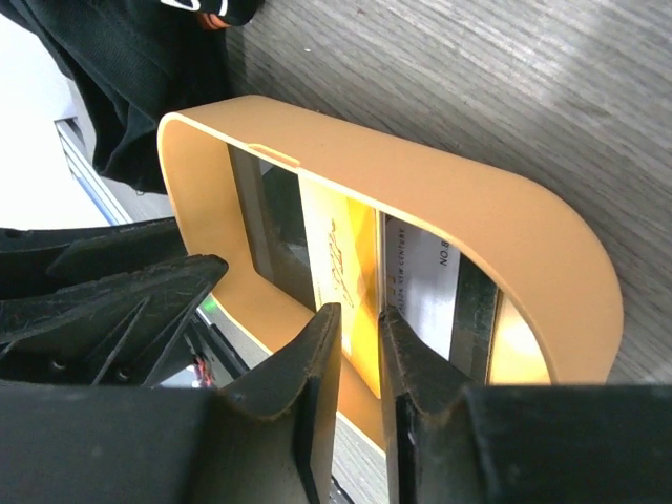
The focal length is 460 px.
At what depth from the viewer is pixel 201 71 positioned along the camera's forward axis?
0.19m

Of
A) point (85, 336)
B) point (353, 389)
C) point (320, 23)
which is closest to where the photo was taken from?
point (320, 23)

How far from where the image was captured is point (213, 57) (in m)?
0.20

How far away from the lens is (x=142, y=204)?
0.43 m

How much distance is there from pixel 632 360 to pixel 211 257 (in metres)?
0.17

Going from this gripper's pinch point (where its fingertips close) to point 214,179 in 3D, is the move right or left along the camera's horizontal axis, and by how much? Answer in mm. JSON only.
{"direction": "left", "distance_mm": 62}

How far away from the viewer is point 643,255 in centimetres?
10.4

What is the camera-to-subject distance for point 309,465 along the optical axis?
3.00 inches

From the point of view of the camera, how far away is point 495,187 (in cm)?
11.2

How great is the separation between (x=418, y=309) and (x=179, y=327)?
0.13m

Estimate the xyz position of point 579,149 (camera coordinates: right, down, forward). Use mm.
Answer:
(59, -25, 106)

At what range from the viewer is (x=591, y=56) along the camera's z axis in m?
0.10

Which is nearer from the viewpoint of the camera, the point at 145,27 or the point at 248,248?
the point at 145,27

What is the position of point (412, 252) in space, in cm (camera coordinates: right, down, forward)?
(2.5, 0.0, 14.5)

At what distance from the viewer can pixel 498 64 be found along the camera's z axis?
11.3 centimetres

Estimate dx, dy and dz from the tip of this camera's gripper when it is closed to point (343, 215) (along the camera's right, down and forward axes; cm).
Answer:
(-0.4, -3.2, 0.1)

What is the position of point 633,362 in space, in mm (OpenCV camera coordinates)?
(81, 30, 117)

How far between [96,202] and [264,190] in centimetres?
46.8

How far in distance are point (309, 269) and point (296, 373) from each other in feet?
0.38

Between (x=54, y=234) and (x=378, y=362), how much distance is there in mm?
162

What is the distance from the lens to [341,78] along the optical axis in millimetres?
160

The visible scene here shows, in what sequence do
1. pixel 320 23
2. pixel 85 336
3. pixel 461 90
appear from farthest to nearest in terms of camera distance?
1. pixel 85 336
2. pixel 320 23
3. pixel 461 90

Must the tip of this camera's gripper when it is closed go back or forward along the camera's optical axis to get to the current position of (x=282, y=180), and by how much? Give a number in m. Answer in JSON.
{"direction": "forward", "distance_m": 0.035}

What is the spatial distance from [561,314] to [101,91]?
0.756 feet

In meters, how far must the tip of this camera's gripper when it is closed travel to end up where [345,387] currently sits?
0.04

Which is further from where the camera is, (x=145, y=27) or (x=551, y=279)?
(x=145, y=27)

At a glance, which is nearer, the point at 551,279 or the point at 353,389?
the point at 551,279
